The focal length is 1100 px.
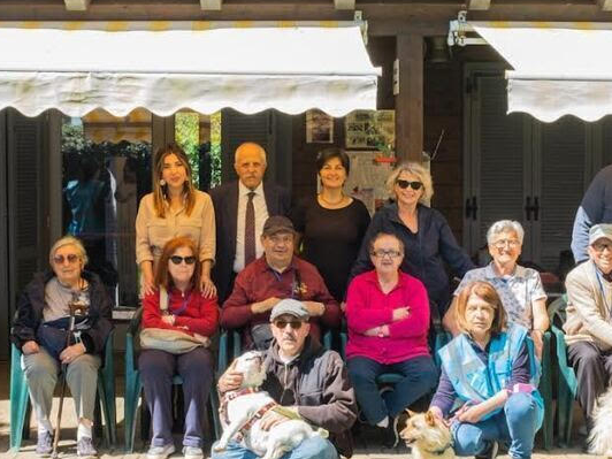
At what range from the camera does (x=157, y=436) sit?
600 cm

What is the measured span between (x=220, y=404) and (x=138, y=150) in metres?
3.76

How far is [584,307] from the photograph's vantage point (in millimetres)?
6042

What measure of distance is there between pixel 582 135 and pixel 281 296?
14.6 ft

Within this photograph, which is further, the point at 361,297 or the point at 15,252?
the point at 15,252

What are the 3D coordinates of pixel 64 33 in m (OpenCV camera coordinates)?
(-1.43, -1.17, 6.58)

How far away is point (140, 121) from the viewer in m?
9.15

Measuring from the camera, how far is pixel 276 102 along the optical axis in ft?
18.6

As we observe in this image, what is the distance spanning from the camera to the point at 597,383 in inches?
237

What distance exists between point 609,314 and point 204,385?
7.42 ft

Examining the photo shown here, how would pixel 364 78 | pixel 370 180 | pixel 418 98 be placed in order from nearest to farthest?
pixel 364 78 < pixel 418 98 < pixel 370 180

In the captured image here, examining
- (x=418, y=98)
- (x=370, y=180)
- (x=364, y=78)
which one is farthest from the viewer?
(x=370, y=180)

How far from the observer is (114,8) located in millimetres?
6969

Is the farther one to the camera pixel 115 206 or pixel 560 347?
pixel 115 206

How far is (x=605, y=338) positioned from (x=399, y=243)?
4.12 ft

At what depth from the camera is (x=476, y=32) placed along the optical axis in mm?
6652

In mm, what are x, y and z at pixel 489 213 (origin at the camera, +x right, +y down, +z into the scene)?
(1593, -139, 9480)

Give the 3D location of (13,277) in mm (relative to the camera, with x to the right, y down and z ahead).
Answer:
(-2408, 393, 9249)

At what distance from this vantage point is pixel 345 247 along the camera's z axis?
6.50 metres

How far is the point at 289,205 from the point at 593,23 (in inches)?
87.2

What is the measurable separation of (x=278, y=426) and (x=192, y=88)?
70.1 inches

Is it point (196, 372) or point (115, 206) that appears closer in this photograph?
point (196, 372)

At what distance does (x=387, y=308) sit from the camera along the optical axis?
19.5 feet
